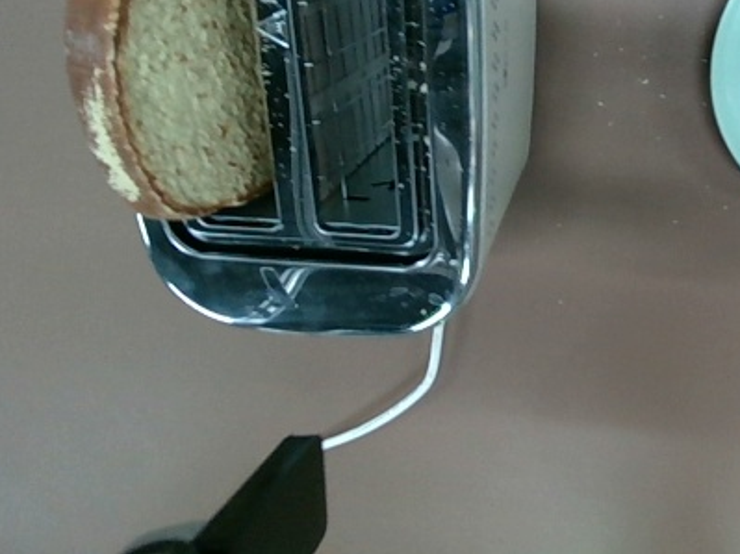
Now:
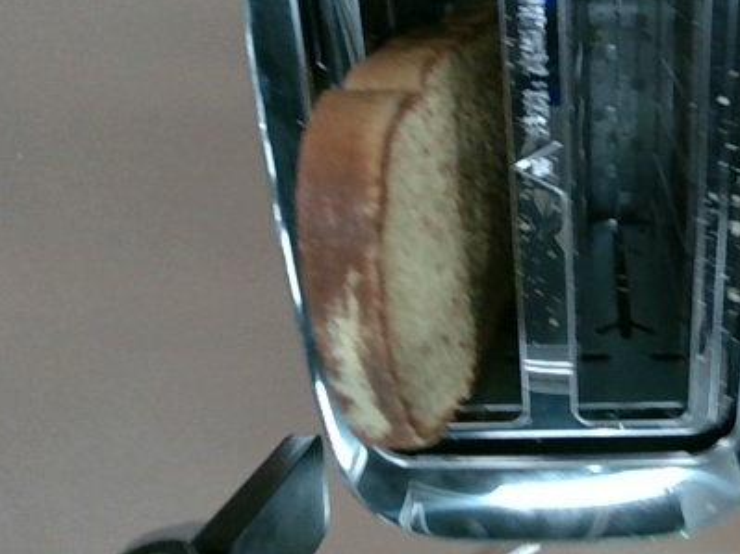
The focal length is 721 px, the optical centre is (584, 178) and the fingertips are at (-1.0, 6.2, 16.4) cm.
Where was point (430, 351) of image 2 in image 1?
[185, 150]
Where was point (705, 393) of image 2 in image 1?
[409, 216]
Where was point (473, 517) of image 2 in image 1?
[250, 305]
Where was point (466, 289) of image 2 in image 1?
[241, 126]
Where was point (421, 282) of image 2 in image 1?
[175, 98]
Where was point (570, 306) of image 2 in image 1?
[303, 138]
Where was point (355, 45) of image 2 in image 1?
out of view
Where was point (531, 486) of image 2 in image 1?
[288, 281]
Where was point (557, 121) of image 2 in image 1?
out of view
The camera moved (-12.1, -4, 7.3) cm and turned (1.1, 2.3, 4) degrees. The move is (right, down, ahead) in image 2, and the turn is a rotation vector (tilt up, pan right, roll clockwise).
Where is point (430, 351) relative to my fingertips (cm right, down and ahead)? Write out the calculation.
In image 1: (185, 150)
Lens distortion: small
Corrected for the turn = (185, 150) rotated by (-1.1, -2.3, -4) degrees = (146, 193)
Shift in x = 146 - 430 = -284 px
Pixels from centre = 146 - 584 = -438 px
Depth = (focal length * move right - pixels from centre * move ahead) / shift = (721 * (-12.1) - (-438) * 7.3) / (-284) = (-8724.1 - (-3197.4)) / (-284) = -5526.7 / (-284) = 19.5 cm
Right of the camera = (x - centre x) * depth / focal length = (430 - 584) * 19.5 / 721 = -4.2 cm
Down from the camera = (y - centre y) * depth / focal length = (351 - 178) * 19.5 / 721 = 4.7 cm
Offset = (right, down, depth) - fingertips = (-4.2, 4.7, 19.5) - (-1.0, 6.2, 16.4) = (-3.2, -1.5, 3.1) cm
Would closing now pinch that exact spot? no
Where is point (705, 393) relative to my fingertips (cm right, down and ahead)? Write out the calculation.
In image 1: (409, 216)
Lens distortion: small
Corrected for the turn = (409, 216) rotated by (-1.1, -2.3, -4) degrees = (381, 244)
Shift in x = 381 - 705 = -324 px
Pixels from centre = 381 - 584 = -203 px
Depth = (focal length * move right - pixels from centre * move ahead) / shift = (721 * (-12.1) - (-203) * 7.3) / (-324) = (-8724.1 - (-1481.9)) / (-324) = -7242.2 / (-324) = 22.4 cm
Right of the camera = (x - centre x) * depth / focal length = (705 - 584) * 22.4 / 721 = 3.8 cm
Down from the camera = (y - centre y) * depth / focal length = (393 - 178) * 22.4 / 721 = 6.7 cm
Offset = (right, down, depth) - fingertips = (3.8, 6.7, 22.4) - (-1.0, 6.2, 16.4) = (4.8, 0.5, 6.0) cm
Would closing now pinch that exact spot? no
